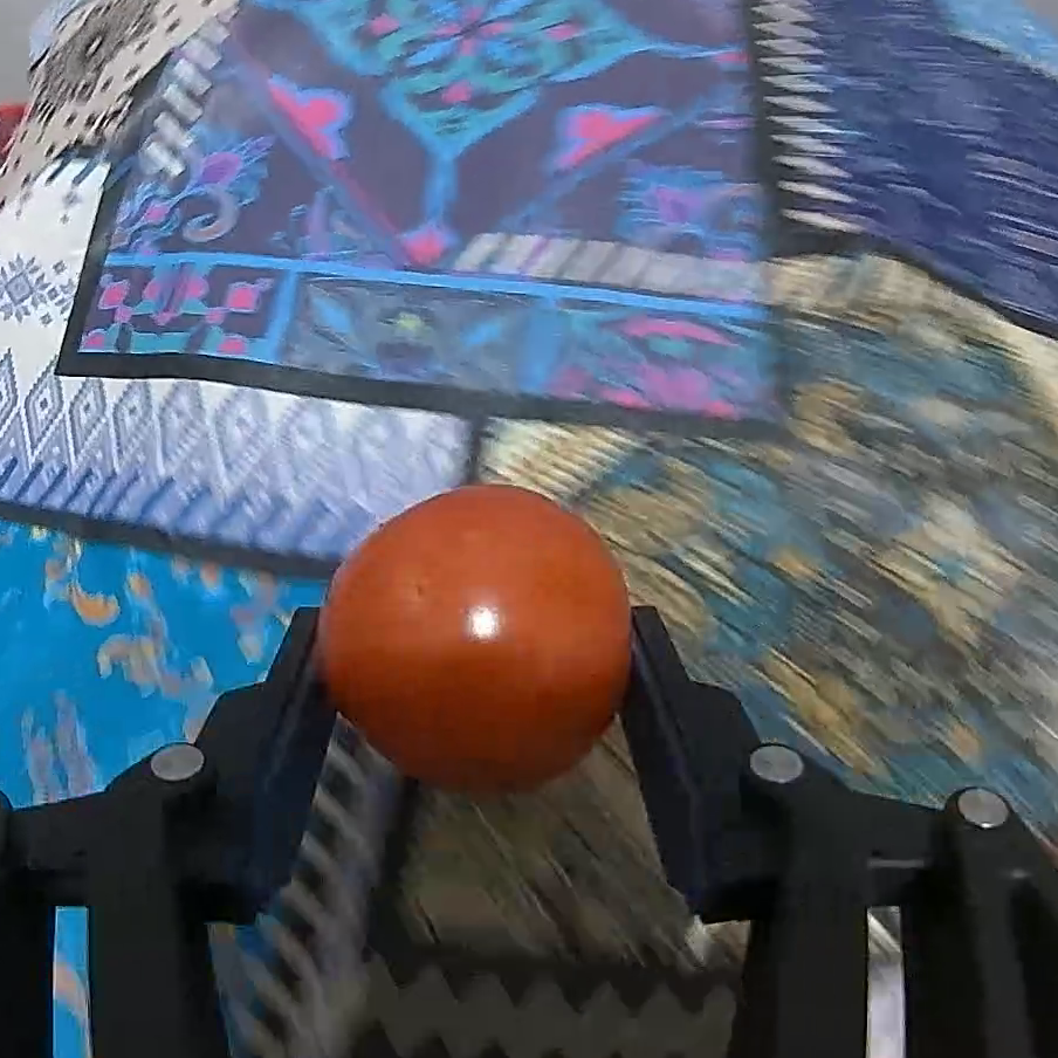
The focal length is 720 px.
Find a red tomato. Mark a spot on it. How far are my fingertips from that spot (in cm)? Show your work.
Where the fingertips would meet: pixel (480, 632), depth ≈ 13.1 cm
Red tomato: pixel (475, 626), depth ≈ 8.7 cm
Ahead = object depth - fingertip depth = 8.7 - 13.1 = -4.4 cm
Right of the fingertips ≈ -0.1 cm
Down from the fingertips ≈ -1.2 cm
Straight-line distance = √(ahead² + right² + down²) = √((-4.4)² + (-0.1)² + (-1.2)²) = 4.6 cm
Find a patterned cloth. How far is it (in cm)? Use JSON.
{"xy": [670, 198], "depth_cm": 18.1}
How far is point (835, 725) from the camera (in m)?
0.12
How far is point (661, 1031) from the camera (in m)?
0.09
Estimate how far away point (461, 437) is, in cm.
15.7
